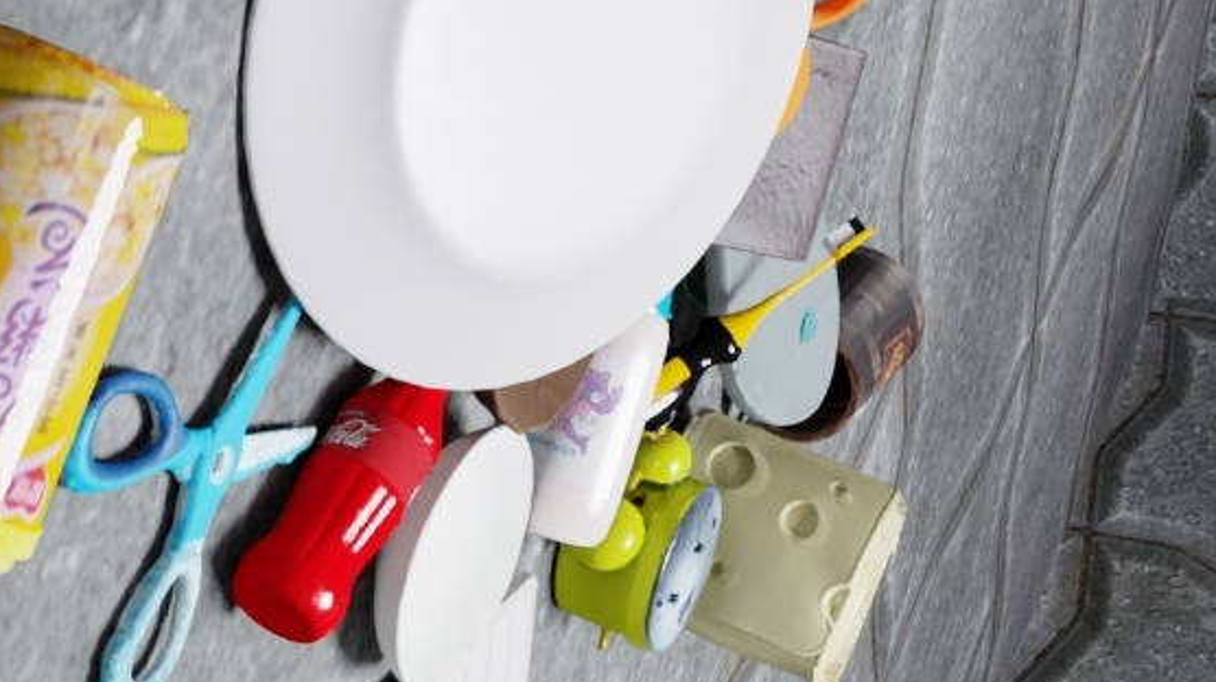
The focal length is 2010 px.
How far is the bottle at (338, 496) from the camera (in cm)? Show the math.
Opposite edges: (414, 385), (268, 632)
Actual span ≈ 9.3 cm
Span in the image = √((414 − 268)² + (632 − 385)²) = 287 px
Depth = focal length × actual span / span in the image = 2010 × 9.3 / 287 = 65.1 cm
